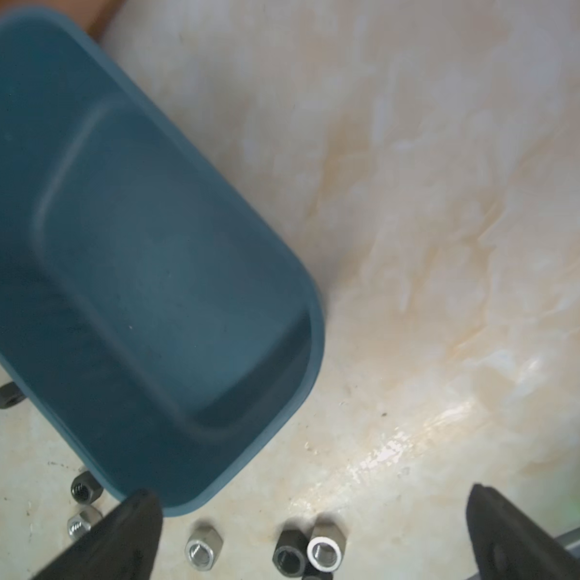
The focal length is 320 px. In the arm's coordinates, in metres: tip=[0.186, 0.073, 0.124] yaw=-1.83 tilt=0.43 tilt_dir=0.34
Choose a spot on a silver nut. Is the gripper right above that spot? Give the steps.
Silver nut: pixel (204, 544)
Spot straight below the gripper: (363, 372)
Offset right in the picture ~ -0.112 m
Offset up in the picture ~ -0.128 m
Picture right, in the arm's axes = (cos(yaw), sin(yaw)) = (cos(-1.83), sin(-1.83)) = (-0.256, -0.967)
Picture up, in the arm's axes = (-sin(yaw), cos(yaw)) = (0.967, -0.256)
Move = offset right * picture right + offset up * picture up = -0.112 * (-0.256, -0.967) + (-0.128) * (0.967, -0.256) = (-0.095, 0.141) m
New position = tip + move = (0.186, 0.073) + (-0.095, 0.141) = (0.091, 0.214) m
Length of the move = sqrt((-0.095)**2 + 0.141**2) = 0.170 m
Lined up (within 0.02 m)? 0.170 >= 0.02, so no
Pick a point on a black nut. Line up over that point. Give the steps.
Black nut: pixel (85, 486)
Spot straight below the gripper: (363, 372)
Offset right in the picture ~ -0.220 m
Offset up in the picture ~ -0.103 m
Picture right, in the arm's axes = (cos(yaw), sin(yaw)) = (cos(-1.83), sin(-1.83)) = (-0.256, -0.967)
Picture up, in the arm's axes = (-sin(yaw), cos(yaw)) = (0.967, -0.256)
Move = offset right * picture right + offset up * picture up = -0.220 * (-0.256, -0.967) + (-0.103) * (0.967, -0.256) = (-0.043, 0.239) m
New position = tip + move = (0.186, 0.073) + (-0.043, 0.239) = (0.143, 0.312) m
Length of the move = sqrt((-0.043)**2 + 0.239**2) = 0.243 m
Lined up before the move (within 0.02 m)? 0.243 >= 0.02, so no
